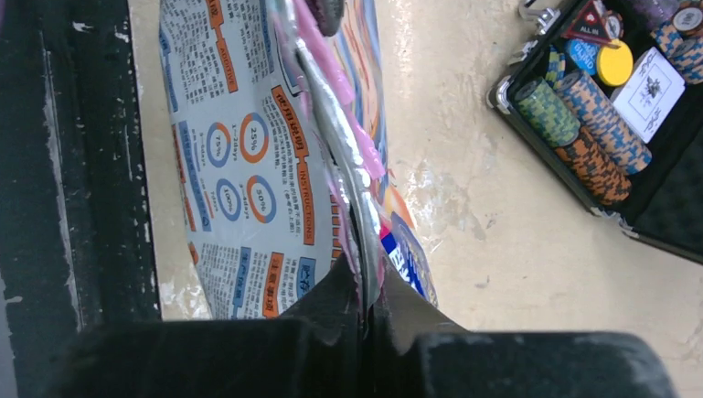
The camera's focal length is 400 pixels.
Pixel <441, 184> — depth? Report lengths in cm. 42.4 centimetres
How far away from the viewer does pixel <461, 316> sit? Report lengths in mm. 443 millimetres
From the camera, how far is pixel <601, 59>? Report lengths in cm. 42.9 centimetres
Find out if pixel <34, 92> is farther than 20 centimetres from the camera yes
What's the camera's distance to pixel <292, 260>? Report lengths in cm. 18.0 centimetres
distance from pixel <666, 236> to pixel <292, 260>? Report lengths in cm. 43.1 centimetres
